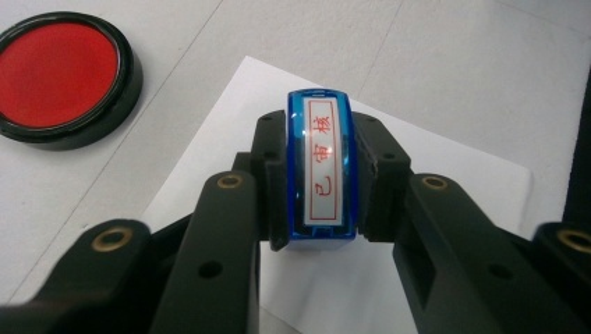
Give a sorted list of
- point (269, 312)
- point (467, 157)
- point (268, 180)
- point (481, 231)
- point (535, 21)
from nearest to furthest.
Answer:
point (481, 231), point (268, 180), point (269, 312), point (467, 157), point (535, 21)

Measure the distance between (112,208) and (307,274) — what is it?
0.286 feet

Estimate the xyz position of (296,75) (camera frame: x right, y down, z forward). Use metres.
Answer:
(0.001, -0.046, 0.152)

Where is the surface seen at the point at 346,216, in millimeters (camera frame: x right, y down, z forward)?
(17, 16, 95)

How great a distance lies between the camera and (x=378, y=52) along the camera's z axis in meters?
0.158

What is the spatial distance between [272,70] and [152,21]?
0.232 ft

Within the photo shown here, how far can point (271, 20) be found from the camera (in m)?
0.163

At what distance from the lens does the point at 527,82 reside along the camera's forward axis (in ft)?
0.513

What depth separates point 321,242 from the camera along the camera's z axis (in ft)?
0.329

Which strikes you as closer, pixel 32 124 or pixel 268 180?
pixel 268 180

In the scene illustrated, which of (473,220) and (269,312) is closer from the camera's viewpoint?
(473,220)

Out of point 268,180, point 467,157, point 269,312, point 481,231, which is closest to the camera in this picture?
point 481,231

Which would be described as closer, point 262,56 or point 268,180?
point 268,180

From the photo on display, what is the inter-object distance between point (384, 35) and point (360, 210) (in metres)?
0.113

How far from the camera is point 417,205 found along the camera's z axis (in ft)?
0.236

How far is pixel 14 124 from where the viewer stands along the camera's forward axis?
12.6 cm

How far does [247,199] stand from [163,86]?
10.3cm

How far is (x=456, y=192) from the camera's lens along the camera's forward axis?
0.074m

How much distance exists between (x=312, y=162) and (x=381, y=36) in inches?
4.14

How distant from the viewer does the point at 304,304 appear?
118 millimetres

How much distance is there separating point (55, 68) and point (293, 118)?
0.118 meters

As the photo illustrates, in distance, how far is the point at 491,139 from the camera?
0.145m

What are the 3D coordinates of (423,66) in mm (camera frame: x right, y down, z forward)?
(67, -52, 157)
